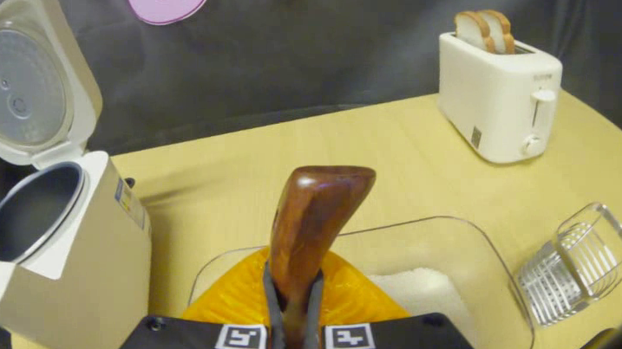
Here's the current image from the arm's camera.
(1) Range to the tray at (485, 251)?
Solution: ~24.9cm.
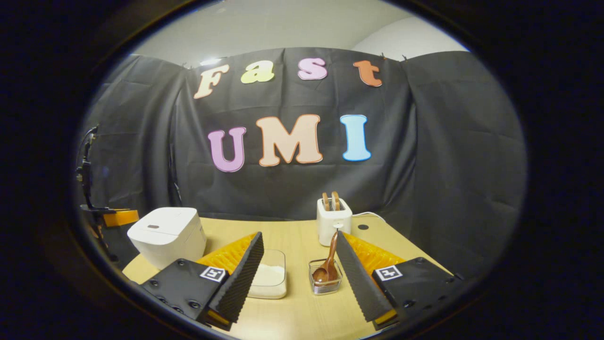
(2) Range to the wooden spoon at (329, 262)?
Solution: ~31.9cm.
